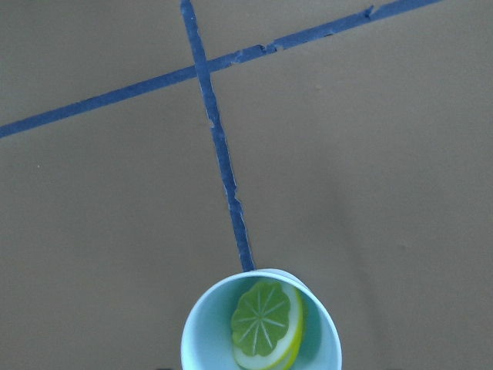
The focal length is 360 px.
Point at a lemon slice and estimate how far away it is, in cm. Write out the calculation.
Position in the image: (267, 316)
Endpoints: (231, 324), (303, 324)
Size in the image = 303 − 231 = 72 px
Real size ≈ 4.2 cm
Distance from the camera = focal length × real size ÷ size in the image = 360 × 4.2 ÷ 72 = 21.0 cm
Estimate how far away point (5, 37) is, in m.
0.30
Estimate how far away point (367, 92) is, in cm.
25.5
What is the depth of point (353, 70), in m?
0.26
